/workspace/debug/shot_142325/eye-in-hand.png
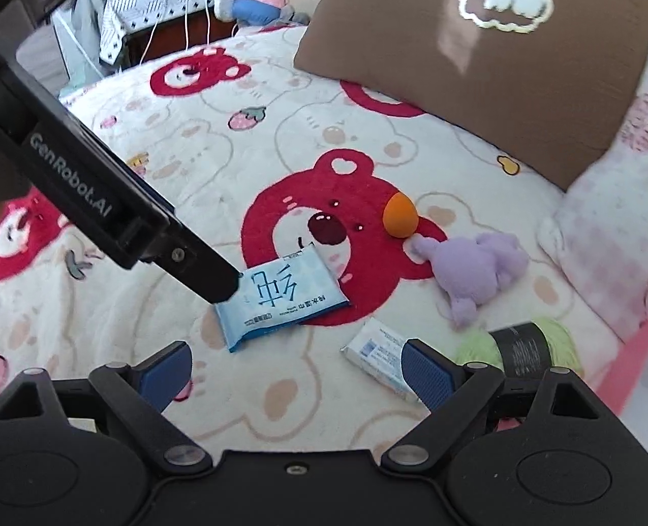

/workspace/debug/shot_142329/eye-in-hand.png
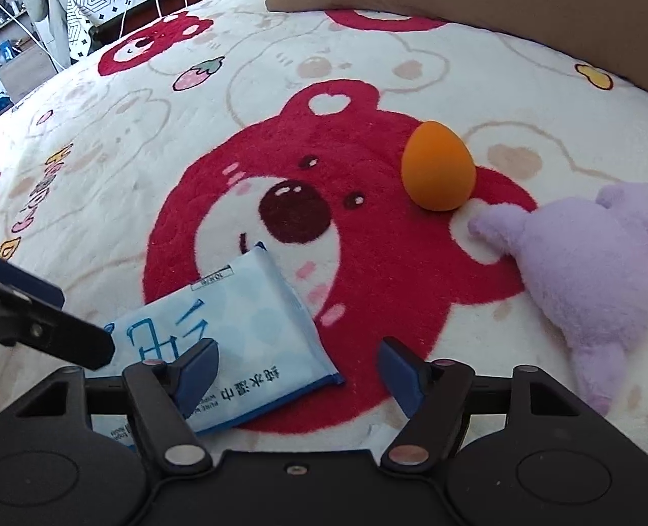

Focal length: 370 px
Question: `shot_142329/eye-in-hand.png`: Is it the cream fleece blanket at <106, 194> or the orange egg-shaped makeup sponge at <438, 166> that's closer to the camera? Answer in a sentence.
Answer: Comparing the cream fleece blanket at <106, 194> with the orange egg-shaped makeup sponge at <438, 166>, the nearer to the camera is the orange egg-shaped makeup sponge.

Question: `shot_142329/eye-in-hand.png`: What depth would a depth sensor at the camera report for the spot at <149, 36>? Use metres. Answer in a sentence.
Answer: The spot at <149, 36> sits 0.548 m from the camera.

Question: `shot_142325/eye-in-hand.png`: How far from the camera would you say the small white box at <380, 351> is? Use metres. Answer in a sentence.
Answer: From the look of it, the small white box at <380, 351> is 0.310 m from the camera.

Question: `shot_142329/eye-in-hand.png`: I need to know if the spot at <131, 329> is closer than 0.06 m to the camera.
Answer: no

